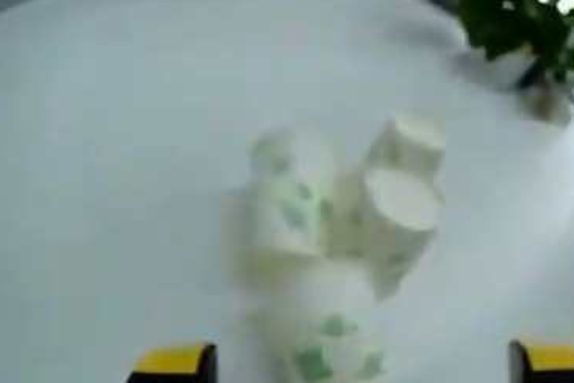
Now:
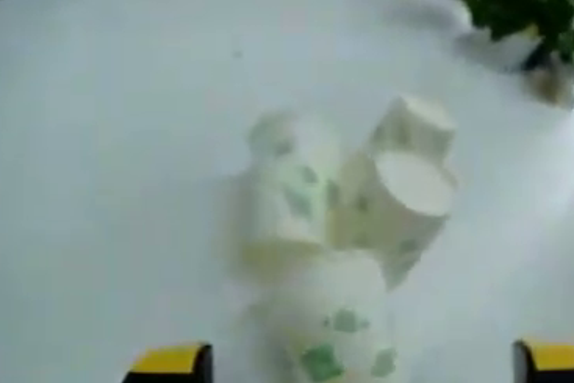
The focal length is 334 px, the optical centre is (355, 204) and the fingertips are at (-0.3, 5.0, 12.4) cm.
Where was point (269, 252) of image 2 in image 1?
[267, 262]
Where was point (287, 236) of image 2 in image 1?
[283, 248]
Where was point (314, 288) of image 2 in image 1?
[307, 296]
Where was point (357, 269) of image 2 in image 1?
[347, 279]
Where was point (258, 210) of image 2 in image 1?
[257, 223]
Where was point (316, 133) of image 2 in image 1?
[314, 151]
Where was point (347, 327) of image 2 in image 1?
[335, 331]
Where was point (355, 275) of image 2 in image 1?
[345, 285]
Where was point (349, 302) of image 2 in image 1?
[338, 309]
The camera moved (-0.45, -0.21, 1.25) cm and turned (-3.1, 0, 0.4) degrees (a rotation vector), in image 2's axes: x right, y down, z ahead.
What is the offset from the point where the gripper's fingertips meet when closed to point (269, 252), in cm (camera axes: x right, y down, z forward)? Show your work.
Match in image 1: (267, 262)
Lens distortion: small
Corrected for the turn = (267, 262) rotated by (3.1, 0, -0.4) degrees = (268, 244)
Disparity in y = 244 - 252 = -8 px, too small to triangulate
Depth by eye ≈ 18.5 cm
Right of the camera ≈ -4.9 cm
Down from the camera ≈ 2.8 cm
Offset = (right, down, depth) - fingertips = (-4.9, 2.8, 18.5) - (-0.3, 5.0, 12.4) = (-4.6, -2.2, 6.1) cm
Between the fingers? no
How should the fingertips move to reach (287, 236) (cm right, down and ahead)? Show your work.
Match in image 1: (283, 248)
Lens distortion: small
Corrected for the turn = (283, 248) rotated by (3.1, 0, -0.4) degrees = (284, 230)
Disparity in y = 230 - 236 = -6 px, too small to triangulate
Depth by eye ≈ 17.0 cm
Right of the camera ≈ -3.6 cm
Down from the camera ≈ 1.7 cm
Offset = (right, down, depth) - fingertips = (-3.6, 1.7, 17.0) - (-0.3, 5.0, 12.4) = (-3.3, -3.3, 4.6) cm
Between the fingers? no
